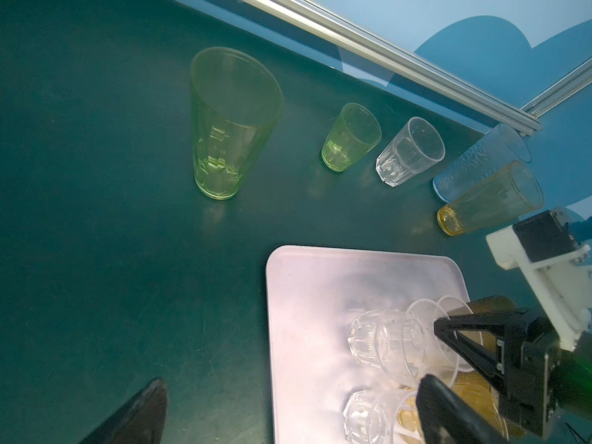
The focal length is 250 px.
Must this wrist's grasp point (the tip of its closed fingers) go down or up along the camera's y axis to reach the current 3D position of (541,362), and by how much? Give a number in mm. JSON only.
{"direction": "down", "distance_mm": 40}

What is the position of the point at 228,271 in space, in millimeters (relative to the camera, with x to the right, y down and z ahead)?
(-82, 57, 296)

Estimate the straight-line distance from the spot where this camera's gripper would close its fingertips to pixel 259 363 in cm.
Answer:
20.8

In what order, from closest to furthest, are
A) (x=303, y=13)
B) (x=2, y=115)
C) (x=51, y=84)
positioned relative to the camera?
(x=2, y=115), (x=51, y=84), (x=303, y=13)

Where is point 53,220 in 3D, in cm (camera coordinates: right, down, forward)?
(-24.3, -0.1, 24.5)

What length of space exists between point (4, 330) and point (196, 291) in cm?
15.5

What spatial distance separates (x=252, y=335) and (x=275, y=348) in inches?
1.22

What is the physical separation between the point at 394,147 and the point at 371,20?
24.2 cm

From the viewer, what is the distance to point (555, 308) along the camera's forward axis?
0.568ft

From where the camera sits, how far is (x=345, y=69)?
0.55m

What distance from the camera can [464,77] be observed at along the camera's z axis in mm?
612

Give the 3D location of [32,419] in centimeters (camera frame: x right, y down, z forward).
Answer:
(-21.5, 15.0, 18.9)

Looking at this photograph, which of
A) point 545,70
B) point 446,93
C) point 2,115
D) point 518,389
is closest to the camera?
point 518,389

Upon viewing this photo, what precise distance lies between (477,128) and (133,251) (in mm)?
881

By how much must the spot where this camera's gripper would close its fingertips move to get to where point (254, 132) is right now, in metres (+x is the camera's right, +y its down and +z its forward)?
(-0.035, -0.127, 0.125)

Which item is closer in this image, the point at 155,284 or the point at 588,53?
the point at 155,284

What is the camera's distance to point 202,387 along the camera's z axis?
243 millimetres

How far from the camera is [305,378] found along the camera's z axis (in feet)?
0.94

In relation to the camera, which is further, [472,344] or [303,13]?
[303,13]

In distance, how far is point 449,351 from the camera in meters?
0.25

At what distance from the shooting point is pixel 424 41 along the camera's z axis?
21.12 inches

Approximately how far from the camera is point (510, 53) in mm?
575

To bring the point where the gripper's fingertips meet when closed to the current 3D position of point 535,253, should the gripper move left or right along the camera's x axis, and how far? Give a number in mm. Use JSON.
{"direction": "right", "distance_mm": 174}

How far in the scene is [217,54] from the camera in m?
0.22

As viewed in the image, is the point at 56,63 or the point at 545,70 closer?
the point at 56,63

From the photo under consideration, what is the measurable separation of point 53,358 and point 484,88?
91.1 cm

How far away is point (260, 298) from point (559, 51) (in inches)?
32.30
